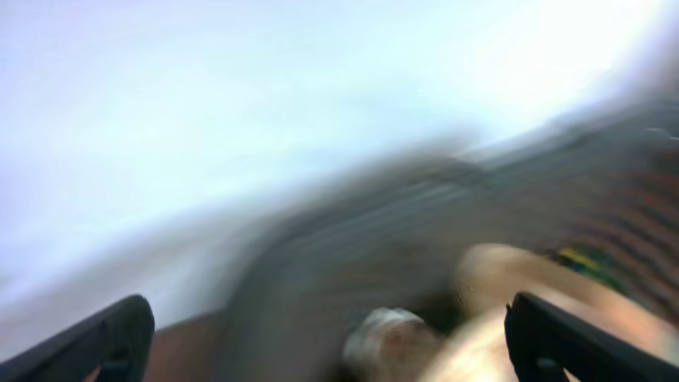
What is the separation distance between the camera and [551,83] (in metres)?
0.423

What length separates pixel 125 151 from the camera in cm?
22.9

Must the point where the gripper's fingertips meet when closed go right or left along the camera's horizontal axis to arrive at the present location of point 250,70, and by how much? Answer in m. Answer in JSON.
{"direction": "left", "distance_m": 0.059}

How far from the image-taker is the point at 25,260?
0.252 metres

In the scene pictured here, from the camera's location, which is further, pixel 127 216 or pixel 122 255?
pixel 122 255

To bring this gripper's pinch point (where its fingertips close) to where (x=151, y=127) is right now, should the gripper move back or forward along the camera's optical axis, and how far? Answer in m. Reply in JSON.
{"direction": "forward", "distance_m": 0.131}

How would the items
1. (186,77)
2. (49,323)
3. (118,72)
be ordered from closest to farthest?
(118,72), (186,77), (49,323)

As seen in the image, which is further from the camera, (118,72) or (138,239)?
(138,239)

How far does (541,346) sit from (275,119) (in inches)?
9.14

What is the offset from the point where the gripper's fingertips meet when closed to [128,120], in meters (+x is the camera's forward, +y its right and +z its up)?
(0.121, -0.133, 0.079)

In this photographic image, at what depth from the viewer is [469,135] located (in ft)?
1.369

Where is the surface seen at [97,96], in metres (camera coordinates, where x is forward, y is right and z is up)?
(0.198, -0.141, 0.056)

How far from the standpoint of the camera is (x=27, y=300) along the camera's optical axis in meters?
0.278

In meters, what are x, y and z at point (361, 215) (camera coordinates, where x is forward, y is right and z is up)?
(0.419, 0.026, -0.029)

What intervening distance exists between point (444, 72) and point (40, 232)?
1.143ft

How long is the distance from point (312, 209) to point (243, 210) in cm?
7.8

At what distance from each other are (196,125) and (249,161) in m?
0.056

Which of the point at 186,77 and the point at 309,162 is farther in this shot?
the point at 309,162

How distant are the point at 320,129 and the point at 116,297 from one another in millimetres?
252

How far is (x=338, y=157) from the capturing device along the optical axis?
1.101 ft

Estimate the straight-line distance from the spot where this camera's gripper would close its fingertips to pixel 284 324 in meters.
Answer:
0.295

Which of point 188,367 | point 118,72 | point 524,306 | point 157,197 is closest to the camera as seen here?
point 524,306

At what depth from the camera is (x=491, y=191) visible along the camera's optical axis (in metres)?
0.451

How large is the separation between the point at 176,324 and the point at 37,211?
0.227 metres

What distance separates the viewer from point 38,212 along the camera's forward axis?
0.758 ft

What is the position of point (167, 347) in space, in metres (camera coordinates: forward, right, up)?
(0.389, -0.197, -0.177)

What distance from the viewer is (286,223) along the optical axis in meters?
0.369
